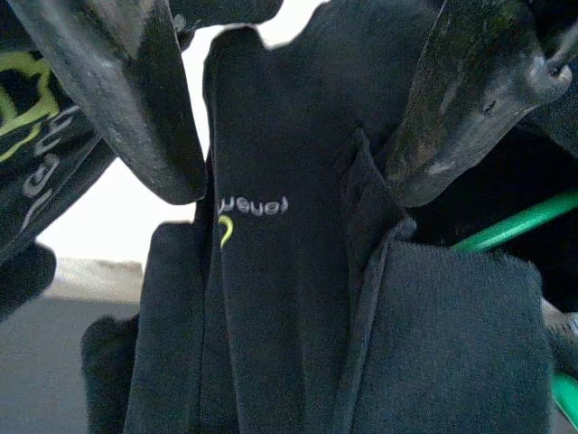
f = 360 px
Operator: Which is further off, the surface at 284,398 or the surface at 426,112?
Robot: the surface at 284,398
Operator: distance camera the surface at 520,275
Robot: 3.4 inches
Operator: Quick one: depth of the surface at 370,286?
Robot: 3.6 inches
